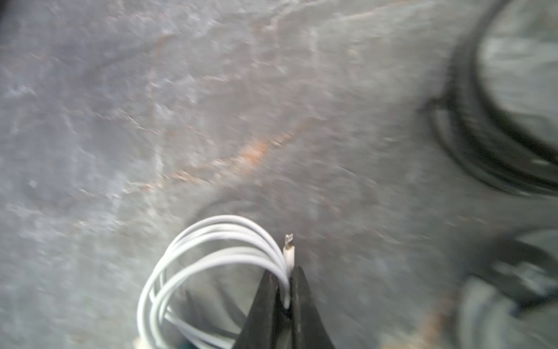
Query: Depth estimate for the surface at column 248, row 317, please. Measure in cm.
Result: 6.8cm
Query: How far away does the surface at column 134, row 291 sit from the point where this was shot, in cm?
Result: 11.7cm
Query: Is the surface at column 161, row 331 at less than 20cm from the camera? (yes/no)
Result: yes
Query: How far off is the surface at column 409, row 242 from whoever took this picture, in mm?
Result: 92mm
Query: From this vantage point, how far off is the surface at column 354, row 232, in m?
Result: 0.097m
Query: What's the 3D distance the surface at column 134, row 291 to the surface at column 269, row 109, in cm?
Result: 13.0cm
